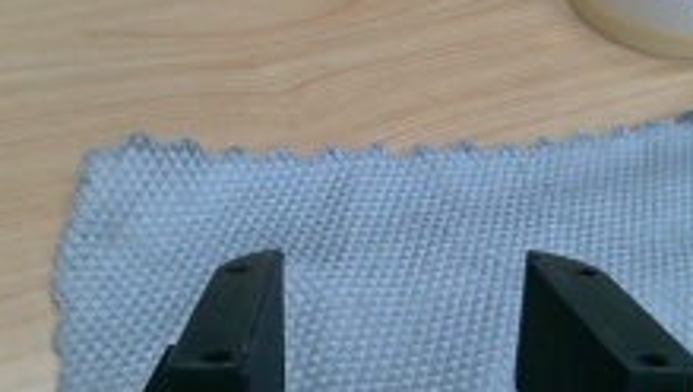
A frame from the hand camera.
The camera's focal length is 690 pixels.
(1) depth from camera for the point at [352, 86]
Solution: 23.0 centimeters
(2) Tell me the distance from the camera to the point at [482, 197].
Solution: 20.2 centimeters
(3) i need the depth for the point at [463, 26]
Solution: 26.3 centimeters
(4) What depth does the camera see the point at [545, 232] at?
Solution: 19.5 centimeters
(5) Would you say the point at [564, 260] lies more than 15 centimeters from where the camera is?
Solution: No
(6) How far from the point at [482, 197] is the point at [545, 232]?
Solution: 2.1 centimeters
(7) How far away from the viewer does the point at [99, 213] sit?
Solution: 18.1 centimeters
